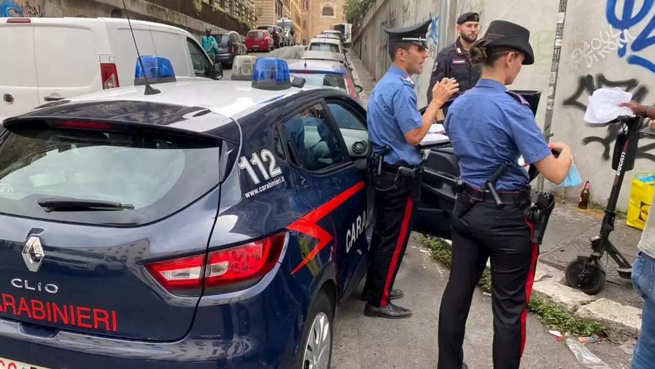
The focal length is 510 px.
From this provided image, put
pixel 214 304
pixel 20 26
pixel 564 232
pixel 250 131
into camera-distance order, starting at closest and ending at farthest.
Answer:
pixel 214 304, pixel 250 131, pixel 564 232, pixel 20 26

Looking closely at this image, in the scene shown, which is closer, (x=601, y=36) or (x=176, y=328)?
(x=176, y=328)

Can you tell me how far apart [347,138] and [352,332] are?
5.55 feet

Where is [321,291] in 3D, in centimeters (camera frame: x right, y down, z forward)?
(-3, 51, 243)

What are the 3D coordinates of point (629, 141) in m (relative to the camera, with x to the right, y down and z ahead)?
(1.99, -0.28, 3.37)

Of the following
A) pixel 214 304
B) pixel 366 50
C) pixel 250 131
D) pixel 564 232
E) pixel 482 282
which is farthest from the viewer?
pixel 366 50

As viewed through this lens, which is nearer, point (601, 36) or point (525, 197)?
point (525, 197)

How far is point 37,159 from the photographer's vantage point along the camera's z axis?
2.21 meters

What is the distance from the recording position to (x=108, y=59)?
19.4 feet

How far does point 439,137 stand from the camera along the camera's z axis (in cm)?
392

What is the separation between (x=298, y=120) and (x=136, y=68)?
132 centimetres

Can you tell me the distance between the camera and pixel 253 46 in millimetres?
32906

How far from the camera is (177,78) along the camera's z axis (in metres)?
4.73

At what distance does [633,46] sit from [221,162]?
497cm

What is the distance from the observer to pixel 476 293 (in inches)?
157

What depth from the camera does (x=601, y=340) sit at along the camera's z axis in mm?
3379

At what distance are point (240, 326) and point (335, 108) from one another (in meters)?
2.48

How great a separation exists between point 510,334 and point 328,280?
3.10 ft

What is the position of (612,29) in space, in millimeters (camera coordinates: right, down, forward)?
(3011, -1634, 5410)

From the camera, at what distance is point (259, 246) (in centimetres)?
197

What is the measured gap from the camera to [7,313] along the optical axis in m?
2.01

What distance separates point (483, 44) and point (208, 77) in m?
6.86

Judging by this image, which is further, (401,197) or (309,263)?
(401,197)
